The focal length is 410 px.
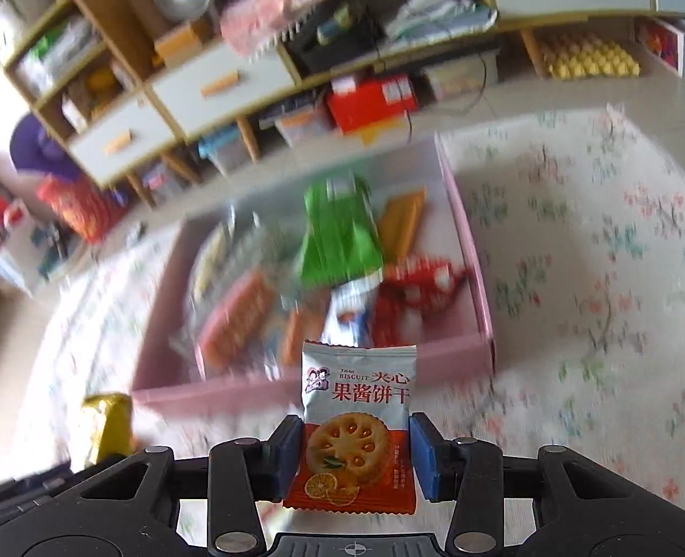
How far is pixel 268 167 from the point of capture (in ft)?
3.806

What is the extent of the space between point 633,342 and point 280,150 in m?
1.141

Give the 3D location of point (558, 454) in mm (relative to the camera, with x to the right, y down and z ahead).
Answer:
(49, 39, 77)

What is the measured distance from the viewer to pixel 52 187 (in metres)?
1.221

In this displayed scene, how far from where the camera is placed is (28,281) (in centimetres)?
147.1

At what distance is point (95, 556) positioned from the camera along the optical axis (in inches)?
1.70

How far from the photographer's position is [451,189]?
282 mm

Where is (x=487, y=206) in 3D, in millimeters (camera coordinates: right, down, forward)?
(113, -58, 304)

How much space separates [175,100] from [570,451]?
46.57 inches

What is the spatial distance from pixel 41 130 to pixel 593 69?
67.33 inches

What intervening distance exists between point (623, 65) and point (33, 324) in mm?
2300

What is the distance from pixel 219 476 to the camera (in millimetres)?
74

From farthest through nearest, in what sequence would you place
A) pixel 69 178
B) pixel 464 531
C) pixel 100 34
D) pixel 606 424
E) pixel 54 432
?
pixel 69 178
pixel 100 34
pixel 54 432
pixel 606 424
pixel 464 531

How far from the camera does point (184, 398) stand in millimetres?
250

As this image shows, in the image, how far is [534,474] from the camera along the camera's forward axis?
0.076 m

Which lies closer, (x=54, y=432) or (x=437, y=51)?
(x=54, y=432)

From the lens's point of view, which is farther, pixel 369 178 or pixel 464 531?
pixel 369 178

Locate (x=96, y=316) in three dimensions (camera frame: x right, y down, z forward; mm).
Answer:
(-302, 38, 436)

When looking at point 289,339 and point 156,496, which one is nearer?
point 156,496

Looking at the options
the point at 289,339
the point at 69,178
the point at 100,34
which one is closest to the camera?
the point at 289,339

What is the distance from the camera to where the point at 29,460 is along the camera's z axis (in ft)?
1.119

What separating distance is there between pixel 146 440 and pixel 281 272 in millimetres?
179

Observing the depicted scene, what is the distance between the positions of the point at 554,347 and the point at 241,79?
40.07 inches
